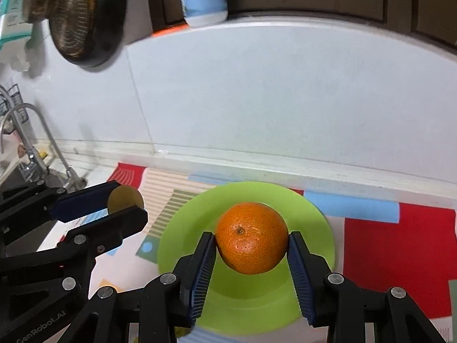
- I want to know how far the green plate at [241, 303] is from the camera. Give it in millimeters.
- 211 mm
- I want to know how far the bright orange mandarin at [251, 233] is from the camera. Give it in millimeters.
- 106 mm
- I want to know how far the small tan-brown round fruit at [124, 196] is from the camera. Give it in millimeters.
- 126 mm
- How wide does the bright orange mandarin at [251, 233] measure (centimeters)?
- 3.8 cm
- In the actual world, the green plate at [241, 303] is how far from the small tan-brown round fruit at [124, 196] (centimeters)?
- 16.7 cm
